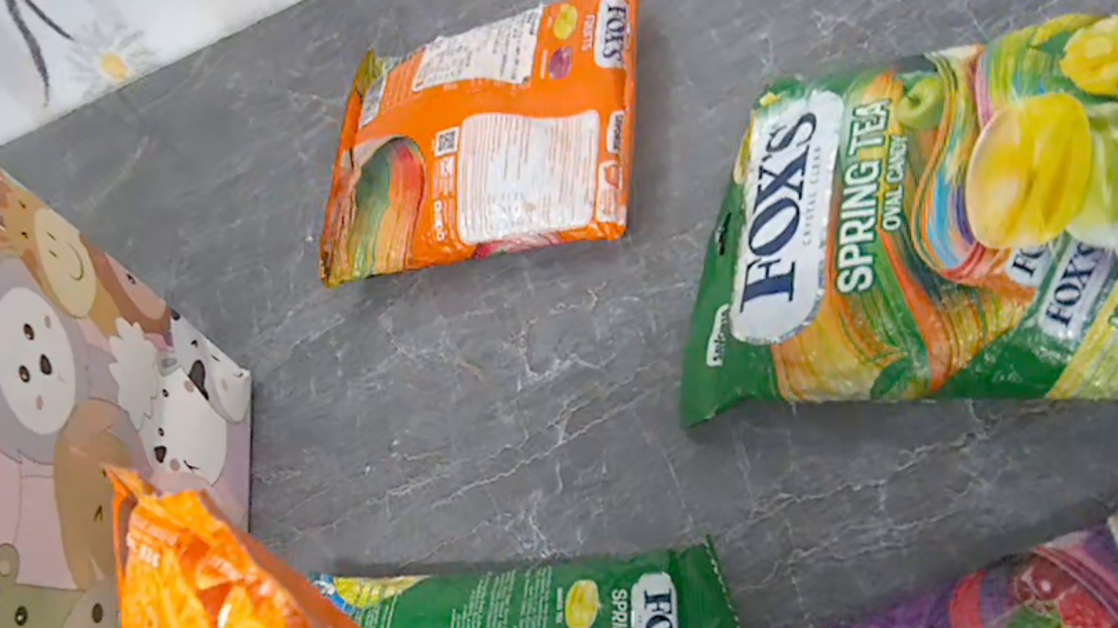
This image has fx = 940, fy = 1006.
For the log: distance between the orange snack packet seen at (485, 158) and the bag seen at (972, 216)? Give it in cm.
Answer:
Approx. 20 cm
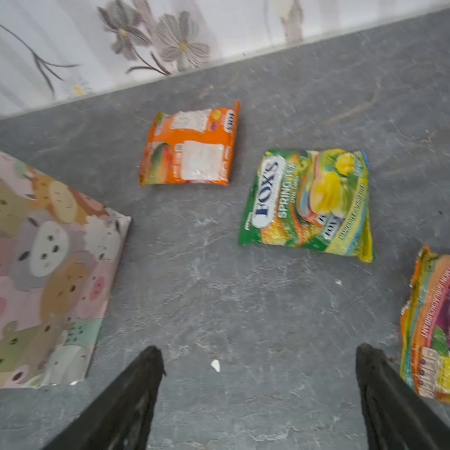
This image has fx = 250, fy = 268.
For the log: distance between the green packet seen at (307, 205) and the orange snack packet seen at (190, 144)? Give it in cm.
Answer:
Approx. 21 cm
